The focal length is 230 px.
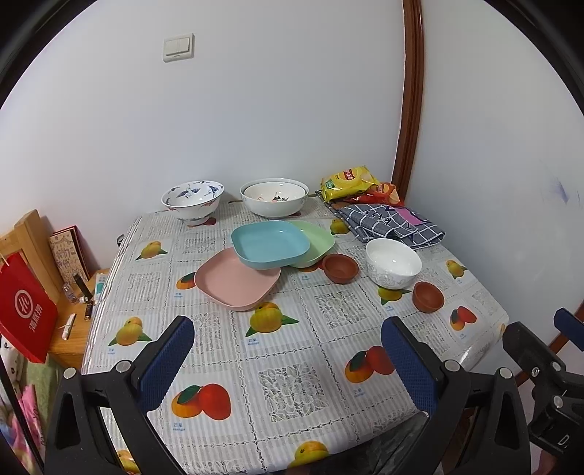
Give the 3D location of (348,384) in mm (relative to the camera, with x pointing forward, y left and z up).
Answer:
(266, -83, -180)

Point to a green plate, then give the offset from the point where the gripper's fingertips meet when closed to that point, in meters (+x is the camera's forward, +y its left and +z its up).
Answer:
(318, 243), offset (0.389, -0.069, 0.060)

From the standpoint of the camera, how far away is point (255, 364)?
11.32 inches

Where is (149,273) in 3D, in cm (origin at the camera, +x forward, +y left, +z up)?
(41.6, 29.9, -4.2)

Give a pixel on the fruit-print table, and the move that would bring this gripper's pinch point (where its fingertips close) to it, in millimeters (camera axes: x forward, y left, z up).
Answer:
[292,384], offset (136, -6, -140)

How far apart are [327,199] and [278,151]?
0.219m

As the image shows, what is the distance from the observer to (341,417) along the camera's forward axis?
227 mm

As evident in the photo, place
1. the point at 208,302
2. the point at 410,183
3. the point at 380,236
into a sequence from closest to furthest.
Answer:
the point at 208,302 → the point at 380,236 → the point at 410,183

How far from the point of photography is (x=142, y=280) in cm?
39.8

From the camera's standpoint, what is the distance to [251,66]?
47.4 cm

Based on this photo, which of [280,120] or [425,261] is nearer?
[425,261]

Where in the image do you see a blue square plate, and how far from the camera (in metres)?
[270, 243], 0.458 metres

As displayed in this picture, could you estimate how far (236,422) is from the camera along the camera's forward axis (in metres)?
0.217

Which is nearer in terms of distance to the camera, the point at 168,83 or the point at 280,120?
the point at 168,83

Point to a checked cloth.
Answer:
(391, 223)

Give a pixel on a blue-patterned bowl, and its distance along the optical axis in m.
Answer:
(192, 197), 0.628 m

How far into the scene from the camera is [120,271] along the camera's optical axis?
0.412 meters

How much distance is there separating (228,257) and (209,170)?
1.126ft

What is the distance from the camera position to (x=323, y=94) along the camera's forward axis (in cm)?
58.1

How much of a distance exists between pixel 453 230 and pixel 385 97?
1.767ft

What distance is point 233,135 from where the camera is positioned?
59.4cm

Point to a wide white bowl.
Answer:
(275, 196)

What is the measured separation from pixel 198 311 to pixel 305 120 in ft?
2.041
